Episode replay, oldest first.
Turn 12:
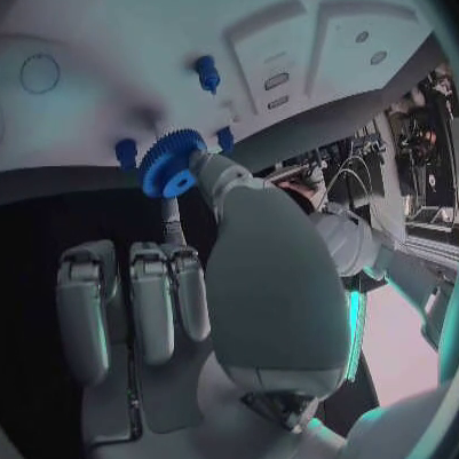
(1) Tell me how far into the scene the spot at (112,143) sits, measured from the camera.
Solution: about 0.110 m
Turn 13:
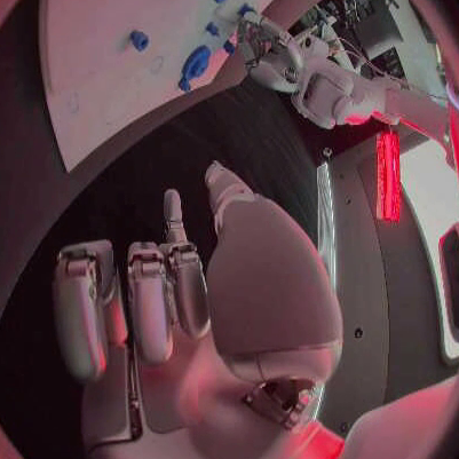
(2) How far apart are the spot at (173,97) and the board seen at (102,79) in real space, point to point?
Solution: about 0.190 m
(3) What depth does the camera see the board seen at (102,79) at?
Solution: about 0.089 m
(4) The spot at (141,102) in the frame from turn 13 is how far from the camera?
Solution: about 0.179 m
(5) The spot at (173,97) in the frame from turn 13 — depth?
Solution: about 0.253 m
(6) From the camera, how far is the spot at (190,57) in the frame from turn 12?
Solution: about 0.073 m
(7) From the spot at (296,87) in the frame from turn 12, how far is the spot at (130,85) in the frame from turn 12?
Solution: about 0.154 m
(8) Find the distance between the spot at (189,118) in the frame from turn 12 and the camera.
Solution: about 0.137 m
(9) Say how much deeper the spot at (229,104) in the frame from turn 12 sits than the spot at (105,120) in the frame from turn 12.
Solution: about 0.058 m
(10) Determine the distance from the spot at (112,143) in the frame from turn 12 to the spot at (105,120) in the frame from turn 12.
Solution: about 0.032 m
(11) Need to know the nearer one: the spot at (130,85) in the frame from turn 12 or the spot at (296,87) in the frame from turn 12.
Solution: the spot at (130,85) in the frame from turn 12
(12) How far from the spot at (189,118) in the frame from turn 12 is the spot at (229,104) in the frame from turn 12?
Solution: about 0.043 m
